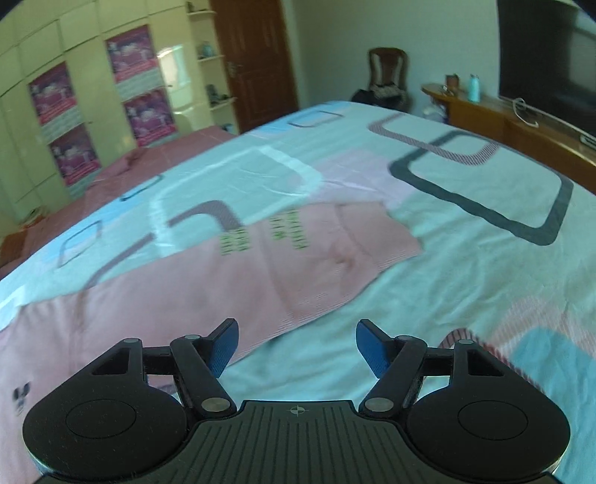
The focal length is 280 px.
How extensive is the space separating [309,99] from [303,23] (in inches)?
39.28

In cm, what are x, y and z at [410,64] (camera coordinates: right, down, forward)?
(87.3, -149.1, 164.4)

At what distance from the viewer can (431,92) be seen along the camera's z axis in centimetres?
135.5

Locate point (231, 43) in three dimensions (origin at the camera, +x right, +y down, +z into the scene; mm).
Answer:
(-697, -2276, 2258)

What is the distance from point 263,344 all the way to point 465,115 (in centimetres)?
164.3

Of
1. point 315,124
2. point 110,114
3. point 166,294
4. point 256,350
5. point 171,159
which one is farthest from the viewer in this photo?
point 110,114

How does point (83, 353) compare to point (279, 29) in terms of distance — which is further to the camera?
point (279, 29)

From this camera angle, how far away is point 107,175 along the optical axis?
4.657 feet

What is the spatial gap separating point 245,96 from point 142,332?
122.38 inches

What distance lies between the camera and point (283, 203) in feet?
1.179

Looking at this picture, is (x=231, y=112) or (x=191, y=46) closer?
(x=191, y=46)

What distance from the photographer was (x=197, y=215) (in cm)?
37.9

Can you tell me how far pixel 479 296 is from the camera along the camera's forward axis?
20.1cm

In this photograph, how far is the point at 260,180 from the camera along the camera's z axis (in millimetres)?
420

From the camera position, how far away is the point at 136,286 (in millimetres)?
289

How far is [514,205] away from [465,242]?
113 millimetres

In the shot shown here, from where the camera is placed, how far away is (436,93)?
1321 millimetres
